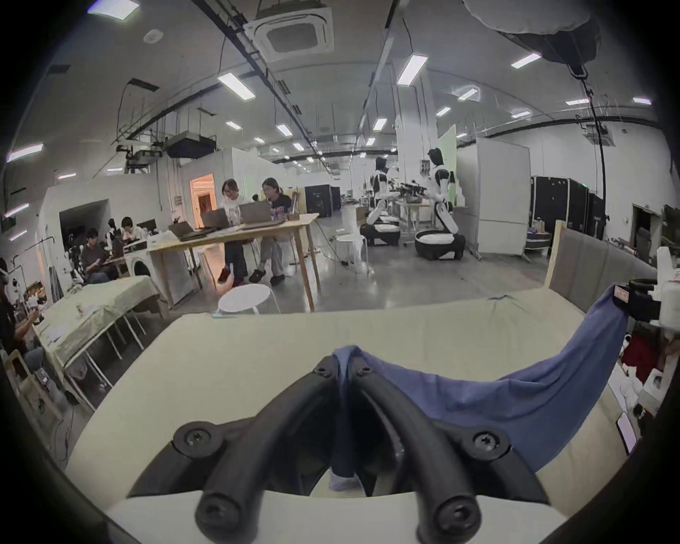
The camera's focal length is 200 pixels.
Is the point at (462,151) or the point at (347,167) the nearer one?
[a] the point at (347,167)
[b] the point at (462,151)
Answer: [b] the point at (462,151)
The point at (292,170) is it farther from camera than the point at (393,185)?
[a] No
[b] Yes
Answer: [b] Yes
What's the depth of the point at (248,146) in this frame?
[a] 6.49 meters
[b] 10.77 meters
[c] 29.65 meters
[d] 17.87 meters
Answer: [a] 6.49 meters
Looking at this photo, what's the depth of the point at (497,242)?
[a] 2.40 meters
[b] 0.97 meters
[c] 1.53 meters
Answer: [a] 2.40 meters
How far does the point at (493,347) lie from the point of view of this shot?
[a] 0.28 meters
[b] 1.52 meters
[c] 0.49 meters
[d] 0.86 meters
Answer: [c] 0.49 meters
